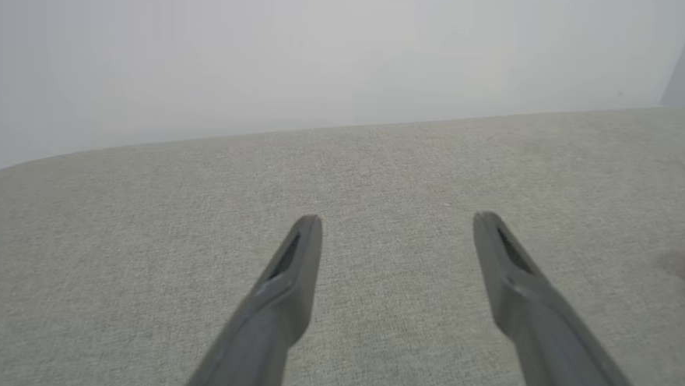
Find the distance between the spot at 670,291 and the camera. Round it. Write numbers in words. twenty-one centimetres
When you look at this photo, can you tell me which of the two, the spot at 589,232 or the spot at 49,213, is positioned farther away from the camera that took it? the spot at 49,213
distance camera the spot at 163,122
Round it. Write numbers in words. fifty-seven centimetres
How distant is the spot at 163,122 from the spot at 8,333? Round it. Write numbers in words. thirty-seven centimetres
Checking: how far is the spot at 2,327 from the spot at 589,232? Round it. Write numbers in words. thirty-seven centimetres
